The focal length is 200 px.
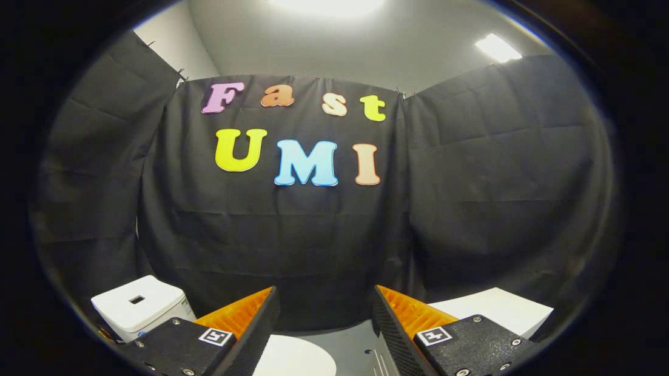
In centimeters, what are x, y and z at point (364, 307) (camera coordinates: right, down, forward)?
(21.0, 90.9, 109.6)

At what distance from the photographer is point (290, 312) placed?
959 millimetres

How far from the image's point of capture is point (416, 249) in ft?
3.478

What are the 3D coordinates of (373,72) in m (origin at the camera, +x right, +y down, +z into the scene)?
(0.466, -1.616, 1.989)

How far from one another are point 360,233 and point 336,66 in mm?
2213

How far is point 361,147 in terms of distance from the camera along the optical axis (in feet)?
4.111

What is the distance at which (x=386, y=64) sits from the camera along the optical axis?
1947mm

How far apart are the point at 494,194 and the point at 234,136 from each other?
4.706 ft

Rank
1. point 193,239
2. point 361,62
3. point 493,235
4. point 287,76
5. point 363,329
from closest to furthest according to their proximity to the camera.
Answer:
point 493,235, point 193,239, point 363,329, point 287,76, point 361,62

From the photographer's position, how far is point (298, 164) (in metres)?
1.134

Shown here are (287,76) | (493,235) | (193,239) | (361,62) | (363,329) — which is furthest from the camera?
(361,62)

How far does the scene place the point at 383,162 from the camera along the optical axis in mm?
1264

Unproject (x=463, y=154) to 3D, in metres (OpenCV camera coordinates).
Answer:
(0.664, -0.216, 0.861)

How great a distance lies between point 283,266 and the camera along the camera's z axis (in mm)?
992

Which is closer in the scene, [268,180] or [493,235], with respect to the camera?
[493,235]

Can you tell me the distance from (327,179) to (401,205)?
0.499 metres

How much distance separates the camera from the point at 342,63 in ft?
6.444

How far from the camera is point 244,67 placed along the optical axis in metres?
2.092

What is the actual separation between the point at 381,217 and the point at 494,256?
0.737 metres

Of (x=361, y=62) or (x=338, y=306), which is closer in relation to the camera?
(x=338, y=306)

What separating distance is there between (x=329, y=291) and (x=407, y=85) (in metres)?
2.501

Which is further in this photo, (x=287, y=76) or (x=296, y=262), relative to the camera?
(x=287, y=76)

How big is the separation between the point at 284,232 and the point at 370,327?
3.190 feet
